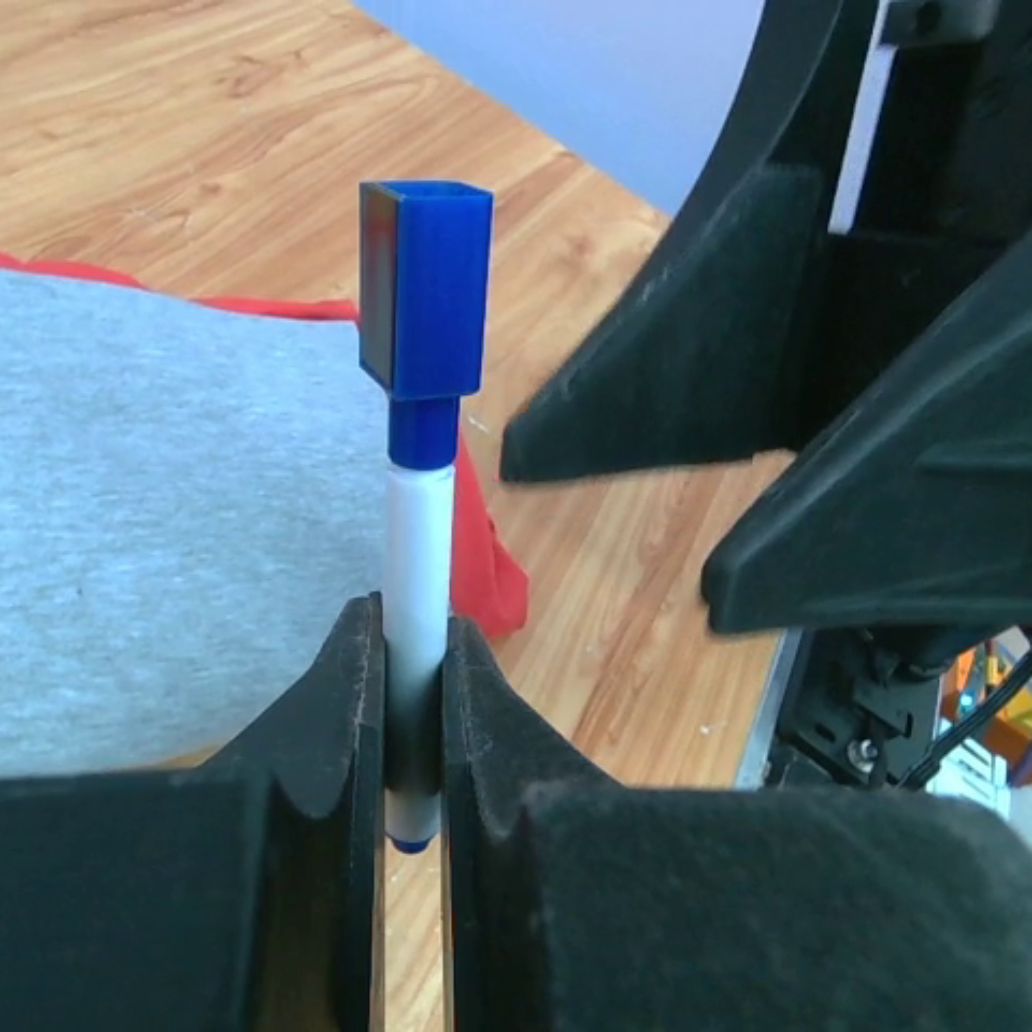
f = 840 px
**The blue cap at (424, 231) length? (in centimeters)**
Roughly 3 centimeters.

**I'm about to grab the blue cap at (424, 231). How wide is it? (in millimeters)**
I'd say 14 millimeters.

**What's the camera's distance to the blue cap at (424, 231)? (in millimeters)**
I'd estimate 88 millimeters.

